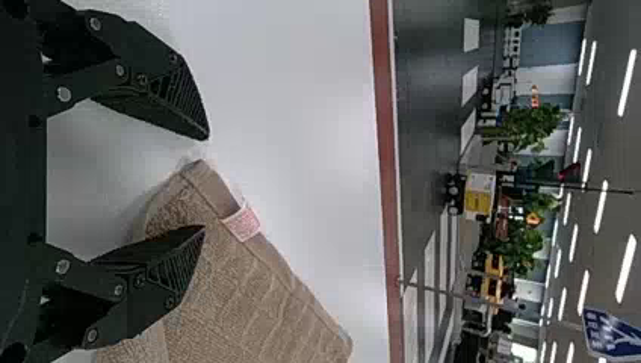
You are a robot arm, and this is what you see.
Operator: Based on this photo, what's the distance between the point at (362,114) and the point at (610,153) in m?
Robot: 9.11 meters
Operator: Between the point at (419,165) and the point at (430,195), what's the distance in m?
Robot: 0.80 meters
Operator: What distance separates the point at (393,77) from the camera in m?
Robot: 2.88 meters
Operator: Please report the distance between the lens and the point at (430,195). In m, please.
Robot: 4.49 meters
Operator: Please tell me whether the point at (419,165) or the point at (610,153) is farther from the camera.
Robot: The point at (610,153)
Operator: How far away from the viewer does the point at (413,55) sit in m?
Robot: 3.32 meters
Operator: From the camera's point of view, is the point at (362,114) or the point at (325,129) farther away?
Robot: The point at (362,114)
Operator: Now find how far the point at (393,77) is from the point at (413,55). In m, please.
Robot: 0.65 meters
